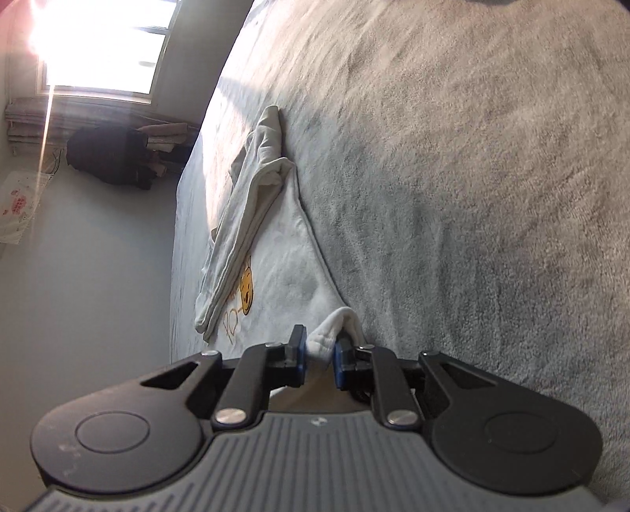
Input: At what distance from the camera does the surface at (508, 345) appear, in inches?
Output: 3.2 in
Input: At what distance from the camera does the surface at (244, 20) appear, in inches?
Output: 65.4 in
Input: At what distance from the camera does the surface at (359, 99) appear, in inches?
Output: 6.9 in
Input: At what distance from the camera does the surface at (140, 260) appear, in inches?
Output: 78.7 in
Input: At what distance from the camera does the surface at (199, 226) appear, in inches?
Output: 29.8 in
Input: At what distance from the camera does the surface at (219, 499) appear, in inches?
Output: 1.4 in
